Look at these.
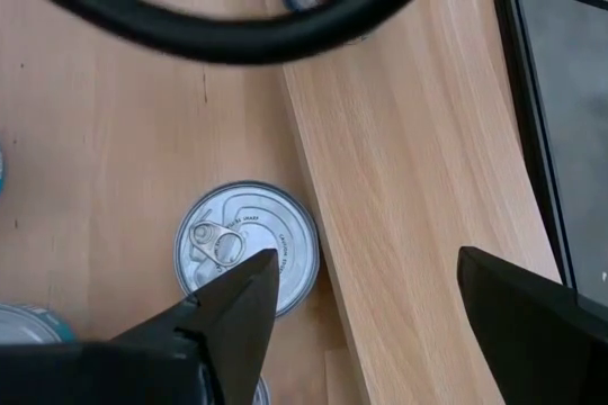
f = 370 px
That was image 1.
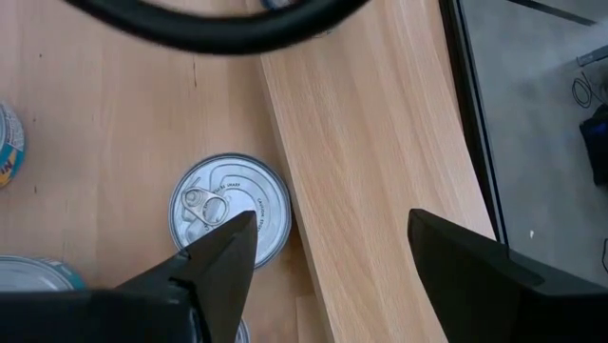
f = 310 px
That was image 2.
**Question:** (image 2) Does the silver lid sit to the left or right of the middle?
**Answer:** left

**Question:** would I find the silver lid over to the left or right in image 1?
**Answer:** left

